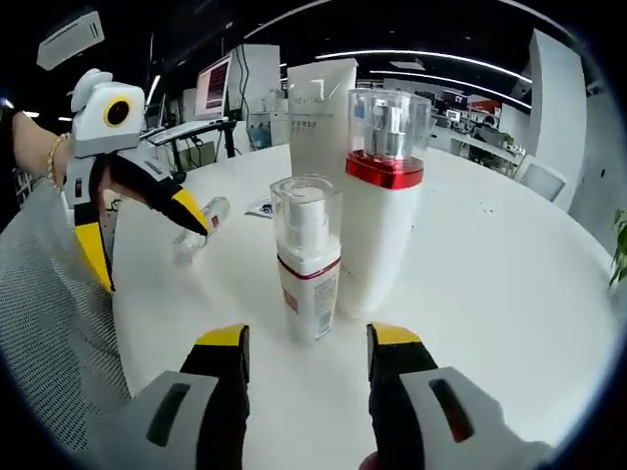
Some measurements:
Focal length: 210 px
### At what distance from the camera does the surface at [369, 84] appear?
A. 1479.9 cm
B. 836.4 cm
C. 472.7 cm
C

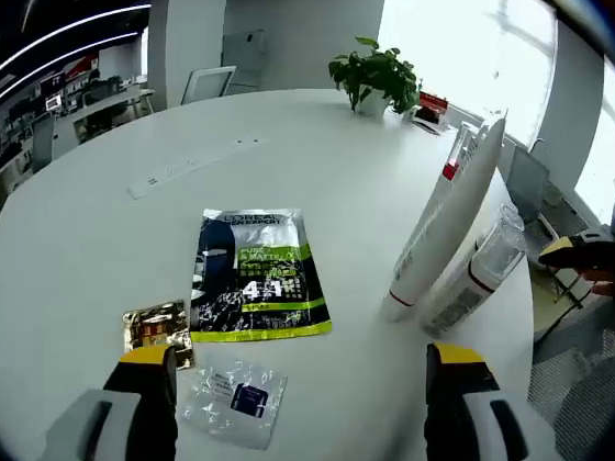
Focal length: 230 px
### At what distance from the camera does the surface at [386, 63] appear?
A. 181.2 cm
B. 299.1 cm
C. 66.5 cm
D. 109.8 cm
C

